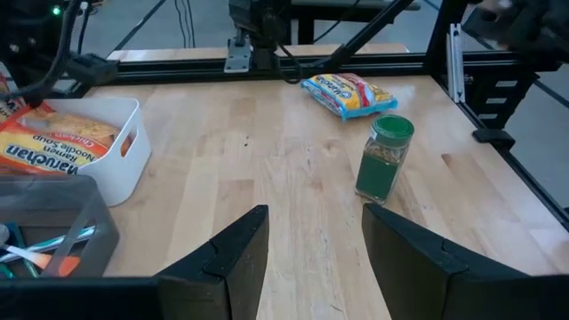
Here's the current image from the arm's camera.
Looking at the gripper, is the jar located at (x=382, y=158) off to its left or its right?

Right, judging by the image.

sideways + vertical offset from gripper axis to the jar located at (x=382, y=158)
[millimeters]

The gripper should go 95 mm right and 49 mm down.

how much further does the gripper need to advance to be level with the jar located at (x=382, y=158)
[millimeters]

205 mm more.

